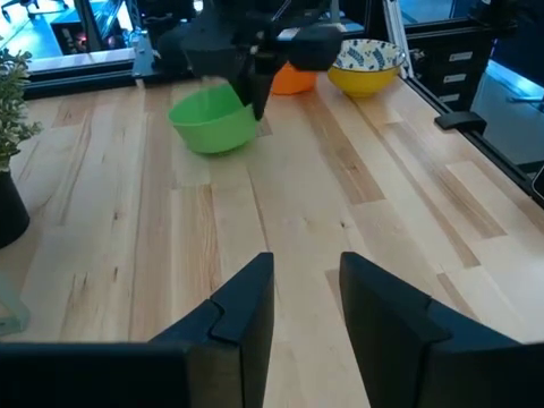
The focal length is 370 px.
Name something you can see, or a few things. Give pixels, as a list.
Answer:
- green mini bowl [211, 120]

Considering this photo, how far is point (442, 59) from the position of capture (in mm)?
695

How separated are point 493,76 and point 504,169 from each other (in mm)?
2583

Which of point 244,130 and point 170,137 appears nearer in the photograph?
point 244,130

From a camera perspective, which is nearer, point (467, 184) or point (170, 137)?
point (467, 184)

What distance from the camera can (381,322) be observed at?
75mm

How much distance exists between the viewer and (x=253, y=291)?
7.8 centimetres

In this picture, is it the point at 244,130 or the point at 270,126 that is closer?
the point at 244,130

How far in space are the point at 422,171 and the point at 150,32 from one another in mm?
468

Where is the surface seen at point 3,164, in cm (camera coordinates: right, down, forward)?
(-20.7, -3.0, 28.3)

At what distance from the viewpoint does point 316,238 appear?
1.135ft

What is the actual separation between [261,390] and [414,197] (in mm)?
337

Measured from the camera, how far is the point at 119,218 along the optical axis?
38.1 cm

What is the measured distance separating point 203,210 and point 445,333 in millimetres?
338

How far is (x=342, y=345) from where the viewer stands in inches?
10.53

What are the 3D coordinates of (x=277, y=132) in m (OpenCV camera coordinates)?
(0.007, -0.095, 0.489)

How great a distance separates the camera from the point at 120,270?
33.1cm

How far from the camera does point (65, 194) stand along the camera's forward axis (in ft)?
1.37
